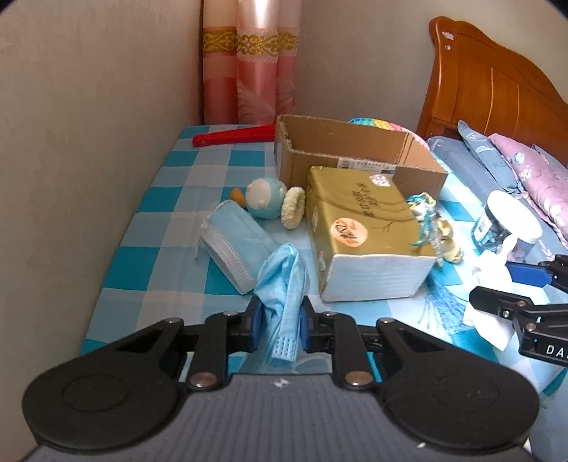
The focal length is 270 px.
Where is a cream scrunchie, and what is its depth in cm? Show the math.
Location: (294, 199)
Endpoints: (290, 228), (295, 186)
Size in the image = √((295 - 290)² + (228 - 186)²) = 42 px
Physical size ≈ 4.5 cm
Depth = focal length · physical size / size in the image = 270 · 4.5 / 42 = 28.9 cm
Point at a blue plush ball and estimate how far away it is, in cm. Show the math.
Location: (265, 194)
Endpoints: (258, 217), (269, 177)
Size in the image = √((269 - 258)² + (217 - 177)²) = 41 px
Physical size ≈ 4.4 cm
Depth = focal length · physical size / size in the image = 270 · 4.4 / 41 = 29.0 cm
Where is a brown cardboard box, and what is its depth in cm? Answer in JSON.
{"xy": [306, 141], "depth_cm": 40.1}
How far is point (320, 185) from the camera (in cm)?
25.1
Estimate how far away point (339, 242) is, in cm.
19.4
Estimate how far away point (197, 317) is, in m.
0.206
